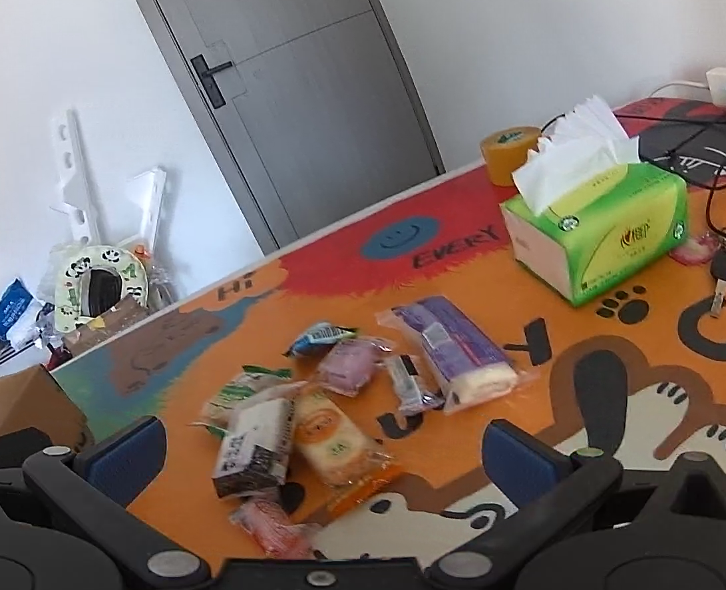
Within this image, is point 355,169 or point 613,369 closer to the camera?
point 613,369

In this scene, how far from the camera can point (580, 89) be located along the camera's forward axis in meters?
0.935

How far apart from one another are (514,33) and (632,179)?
3.004 ft

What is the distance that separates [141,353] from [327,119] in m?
1.574

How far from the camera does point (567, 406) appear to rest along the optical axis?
0.277 meters

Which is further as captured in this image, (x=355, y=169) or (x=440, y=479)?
(x=355, y=169)

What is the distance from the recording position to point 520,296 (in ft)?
1.261

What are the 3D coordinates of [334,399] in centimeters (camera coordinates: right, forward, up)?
(-2.1, 36.3, -7.7)

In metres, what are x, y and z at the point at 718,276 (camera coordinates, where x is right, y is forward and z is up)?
(0.262, 0.298, 0.015)

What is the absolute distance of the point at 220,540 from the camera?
280 millimetres

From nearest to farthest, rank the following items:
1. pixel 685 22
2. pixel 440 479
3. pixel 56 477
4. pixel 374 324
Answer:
pixel 56 477 < pixel 440 479 < pixel 374 324 < pixel 685 22

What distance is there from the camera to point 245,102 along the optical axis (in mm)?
1815

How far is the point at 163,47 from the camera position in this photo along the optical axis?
64.54 inches

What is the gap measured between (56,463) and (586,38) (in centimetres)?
104.6

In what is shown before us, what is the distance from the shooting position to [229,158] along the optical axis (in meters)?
1.883

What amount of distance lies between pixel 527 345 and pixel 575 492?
0.273 meters

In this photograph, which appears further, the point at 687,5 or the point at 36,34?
the point at 36,34

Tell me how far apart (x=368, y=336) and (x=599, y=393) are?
18.3 cm

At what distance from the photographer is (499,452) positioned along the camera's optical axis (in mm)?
119

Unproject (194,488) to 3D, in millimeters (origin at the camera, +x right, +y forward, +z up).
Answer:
(-121, 330, -142)

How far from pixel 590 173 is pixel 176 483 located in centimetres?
39.5

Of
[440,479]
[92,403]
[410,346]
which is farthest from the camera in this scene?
[92,403]

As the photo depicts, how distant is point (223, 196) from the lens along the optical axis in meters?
1.941
